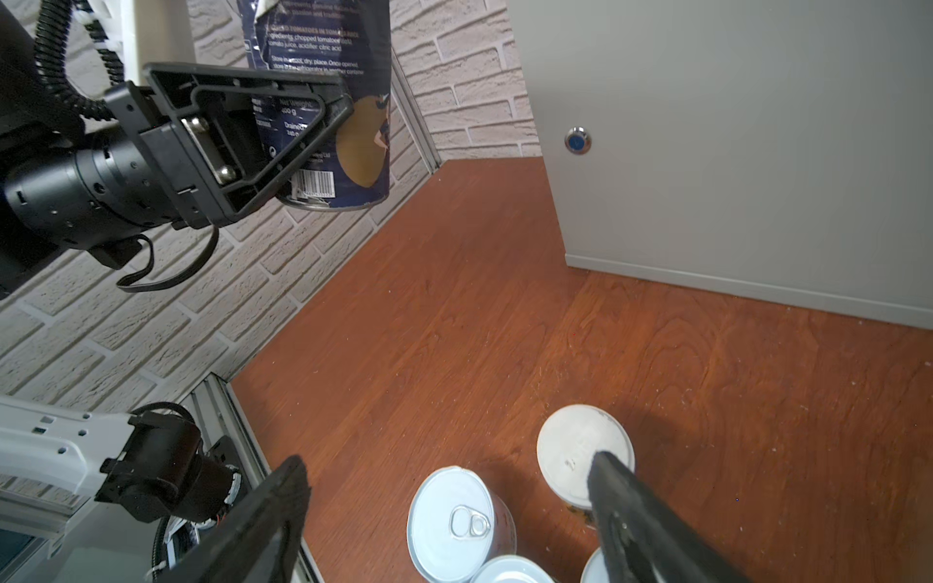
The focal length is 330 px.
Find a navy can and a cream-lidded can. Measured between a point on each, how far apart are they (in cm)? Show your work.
Navy can: pixel (328, 37), depth ≈ 14.8 cm
Cream-lidded can: pixel (461, 525), depth ≈ 25.1 cm
Offset across the image ≈ 28.5 cm
Depth offset = 25.1 − 14.8 = 10.3 cm
Distance = √(offset across the image² + depth offset²) = √(28.5² + 10.3²) = 30.3 cm
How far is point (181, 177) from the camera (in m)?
0.156
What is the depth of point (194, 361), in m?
0.660
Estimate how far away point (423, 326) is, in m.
0.506
